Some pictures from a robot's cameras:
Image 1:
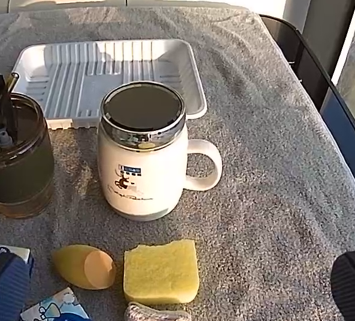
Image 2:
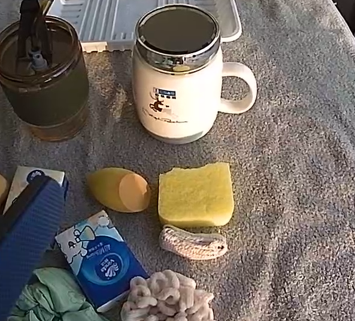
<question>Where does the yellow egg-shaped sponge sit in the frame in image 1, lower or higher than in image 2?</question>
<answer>lower</answer>
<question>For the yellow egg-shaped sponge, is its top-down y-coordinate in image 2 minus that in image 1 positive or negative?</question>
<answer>negative</answer>
